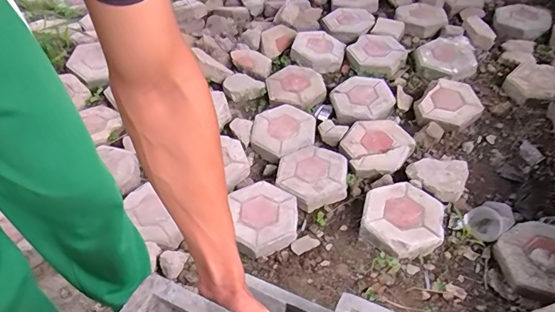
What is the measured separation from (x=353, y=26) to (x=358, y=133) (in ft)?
1.879

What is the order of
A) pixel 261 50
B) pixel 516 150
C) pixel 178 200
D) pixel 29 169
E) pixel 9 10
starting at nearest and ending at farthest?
pixel 178 200, pixel 9 10, pixel 29 169, pixel 516 150, pixel 261 50

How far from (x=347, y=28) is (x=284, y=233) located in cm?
93.8

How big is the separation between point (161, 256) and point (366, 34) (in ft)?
3.523

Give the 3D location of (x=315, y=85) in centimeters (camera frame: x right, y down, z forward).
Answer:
(13.2, -24.3, 143.3)

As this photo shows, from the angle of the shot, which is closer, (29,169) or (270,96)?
(29,169)

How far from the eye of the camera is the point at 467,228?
105.7 centimetres

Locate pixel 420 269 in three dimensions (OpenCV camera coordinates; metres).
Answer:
(0.348, 0.277, 1.009)

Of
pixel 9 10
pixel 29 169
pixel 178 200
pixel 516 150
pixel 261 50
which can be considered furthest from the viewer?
pixel 261 50

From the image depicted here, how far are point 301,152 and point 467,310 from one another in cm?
59.9

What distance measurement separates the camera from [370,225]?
104.7 centimetres

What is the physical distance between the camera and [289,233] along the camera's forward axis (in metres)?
1.066

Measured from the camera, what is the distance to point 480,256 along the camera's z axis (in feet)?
3.352

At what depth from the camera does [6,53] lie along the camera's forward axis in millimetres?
481

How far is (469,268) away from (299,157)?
533mm

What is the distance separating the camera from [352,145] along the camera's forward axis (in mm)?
1250

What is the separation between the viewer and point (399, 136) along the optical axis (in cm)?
124.9

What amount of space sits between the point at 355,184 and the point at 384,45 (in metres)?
0.608

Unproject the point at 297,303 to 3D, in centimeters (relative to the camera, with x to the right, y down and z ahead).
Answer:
(3.8, 27.4, 76.7)

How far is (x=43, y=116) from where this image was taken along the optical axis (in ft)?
1.721

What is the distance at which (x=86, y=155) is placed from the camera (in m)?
0.581

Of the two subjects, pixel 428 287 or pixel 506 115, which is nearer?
pixel 428 287

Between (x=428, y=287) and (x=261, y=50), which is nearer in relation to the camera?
(x=428, y=287)
